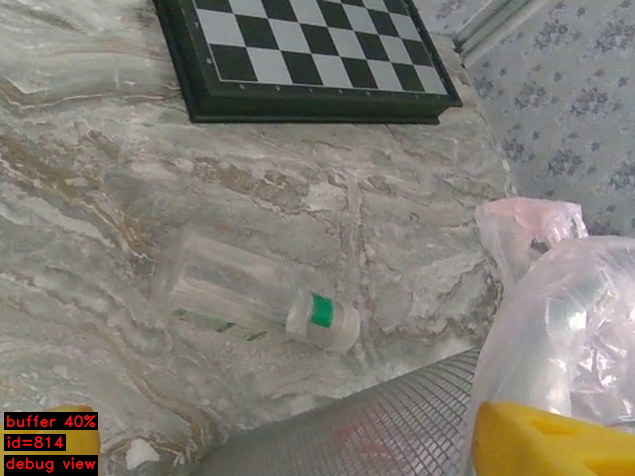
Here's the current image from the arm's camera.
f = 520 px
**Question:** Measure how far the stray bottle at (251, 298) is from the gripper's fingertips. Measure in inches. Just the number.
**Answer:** 13.2

